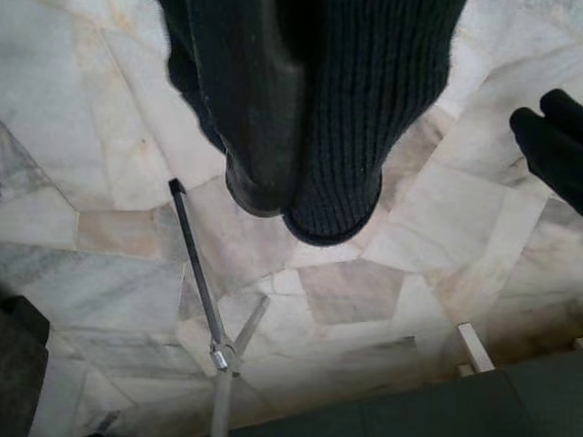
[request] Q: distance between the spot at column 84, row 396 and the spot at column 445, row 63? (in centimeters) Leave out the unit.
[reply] 126.5
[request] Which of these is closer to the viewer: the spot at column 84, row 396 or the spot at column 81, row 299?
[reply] spot at column 81, row 299
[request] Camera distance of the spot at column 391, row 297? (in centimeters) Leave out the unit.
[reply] 99.1
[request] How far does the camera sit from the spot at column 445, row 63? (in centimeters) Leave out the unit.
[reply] 7.2
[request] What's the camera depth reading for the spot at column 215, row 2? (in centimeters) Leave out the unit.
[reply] 6.9
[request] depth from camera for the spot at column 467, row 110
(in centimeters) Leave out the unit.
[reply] 73.6
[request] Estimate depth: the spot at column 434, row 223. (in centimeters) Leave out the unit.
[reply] 87.9
